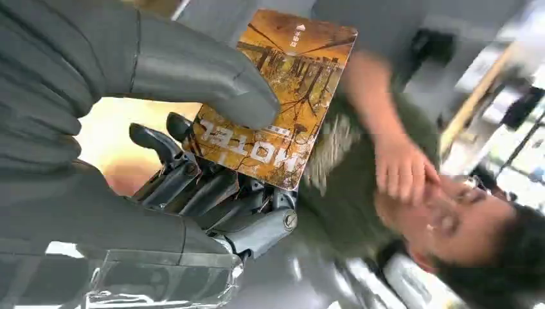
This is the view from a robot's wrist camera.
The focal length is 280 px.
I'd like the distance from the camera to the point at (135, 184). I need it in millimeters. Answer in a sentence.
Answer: From the lens, the point at (135, 184) is about 557 mm away.
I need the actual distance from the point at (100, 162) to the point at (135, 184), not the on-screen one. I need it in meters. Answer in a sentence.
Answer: A straight line from the point at (100, 162) to the point at (135, 184) would be 0.088 m long.
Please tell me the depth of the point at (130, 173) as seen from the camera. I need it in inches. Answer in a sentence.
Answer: In this image, the depth of the point at (130, 173) is roughly 21.2 in.
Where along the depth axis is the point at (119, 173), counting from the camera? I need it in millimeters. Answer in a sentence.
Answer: Along the camera's viewing axis, the point at (119, 173) is 523 mm out.
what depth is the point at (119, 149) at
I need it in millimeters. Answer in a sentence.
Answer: The distance between the lens and the point at (119, 149) is 499 mm.
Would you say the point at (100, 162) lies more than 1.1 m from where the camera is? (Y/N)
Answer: N
